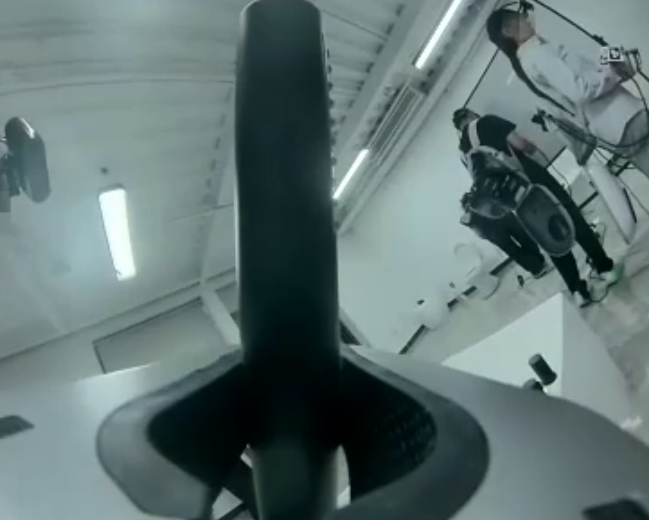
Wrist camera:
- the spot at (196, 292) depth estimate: 138.8 inches.
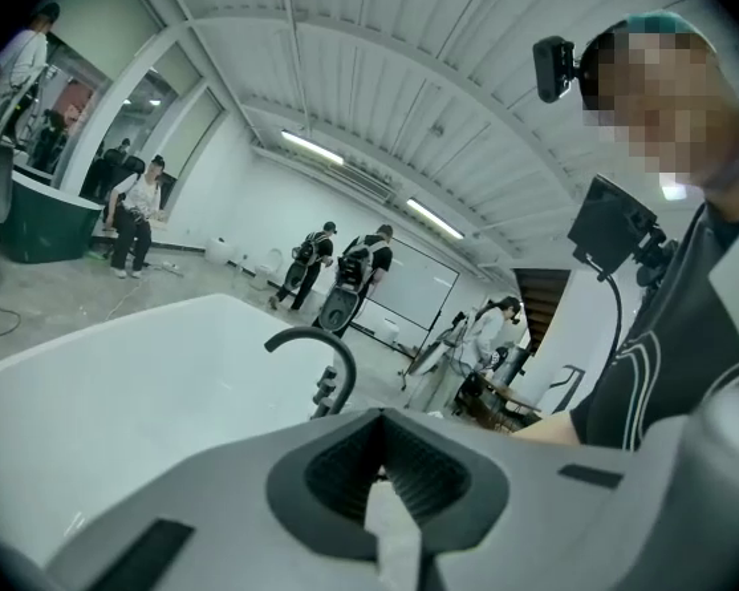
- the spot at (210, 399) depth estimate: 30.4 inches.
